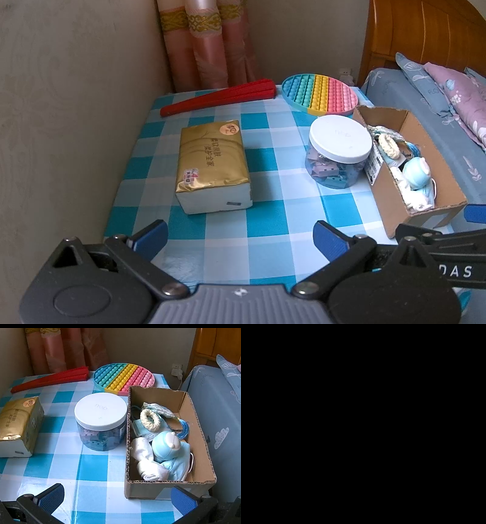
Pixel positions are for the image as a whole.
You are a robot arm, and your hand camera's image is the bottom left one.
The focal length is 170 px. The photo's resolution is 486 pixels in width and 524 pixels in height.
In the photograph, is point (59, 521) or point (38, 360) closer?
point (59, 521)

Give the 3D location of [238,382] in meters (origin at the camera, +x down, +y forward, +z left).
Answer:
(-0.270, 0.741, -0.657)

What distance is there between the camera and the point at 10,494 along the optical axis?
0.24 meters

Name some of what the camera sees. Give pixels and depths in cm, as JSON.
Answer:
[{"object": "gold tissue pack", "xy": [16, 426], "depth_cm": 27.6}, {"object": "pale blue round toy", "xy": [165, 446], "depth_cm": 24.0}, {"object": "cream scrunchie", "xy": [150, 420], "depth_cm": 32.3}, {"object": "rainbow pop-it disc", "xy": [124, 378], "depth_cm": 50.1}, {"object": "folded red fan", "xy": [50, 381], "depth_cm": 48.2}, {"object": "cardboard box", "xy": [199, 431], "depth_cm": 27.4}]

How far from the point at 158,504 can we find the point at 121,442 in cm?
14.2

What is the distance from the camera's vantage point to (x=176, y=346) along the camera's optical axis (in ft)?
3.52

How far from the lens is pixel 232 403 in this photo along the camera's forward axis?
67.3 cm

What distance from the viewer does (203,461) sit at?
24.2cm

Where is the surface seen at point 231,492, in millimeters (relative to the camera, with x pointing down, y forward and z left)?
(255, 526, -458)

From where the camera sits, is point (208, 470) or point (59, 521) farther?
point (208, 470)

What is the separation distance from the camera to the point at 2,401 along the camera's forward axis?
0.44m

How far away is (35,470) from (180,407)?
34.7cm

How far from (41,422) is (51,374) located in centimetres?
24.5

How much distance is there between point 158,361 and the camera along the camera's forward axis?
3.843 ft

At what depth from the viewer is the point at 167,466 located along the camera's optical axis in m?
0.25

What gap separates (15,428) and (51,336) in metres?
0.40

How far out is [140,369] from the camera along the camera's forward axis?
1.793ft

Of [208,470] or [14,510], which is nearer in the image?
[14,510]
